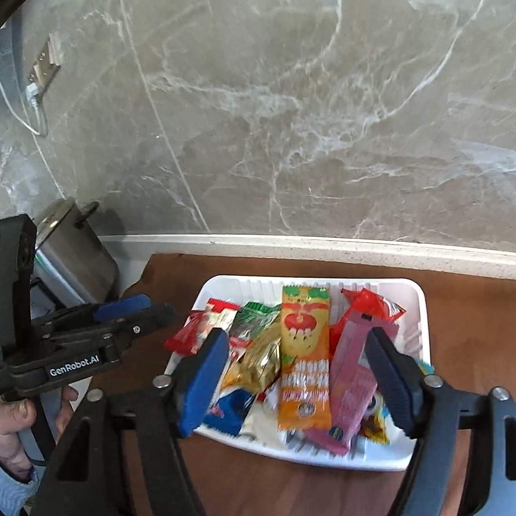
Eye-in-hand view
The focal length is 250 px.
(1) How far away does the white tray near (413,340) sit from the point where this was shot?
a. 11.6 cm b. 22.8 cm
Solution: b
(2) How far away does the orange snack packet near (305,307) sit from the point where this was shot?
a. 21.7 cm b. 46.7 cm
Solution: a
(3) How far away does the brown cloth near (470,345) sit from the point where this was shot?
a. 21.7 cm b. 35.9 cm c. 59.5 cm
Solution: a
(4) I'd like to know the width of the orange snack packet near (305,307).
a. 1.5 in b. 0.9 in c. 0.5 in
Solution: a
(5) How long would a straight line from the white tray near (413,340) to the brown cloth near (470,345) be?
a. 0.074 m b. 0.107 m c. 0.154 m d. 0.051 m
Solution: a
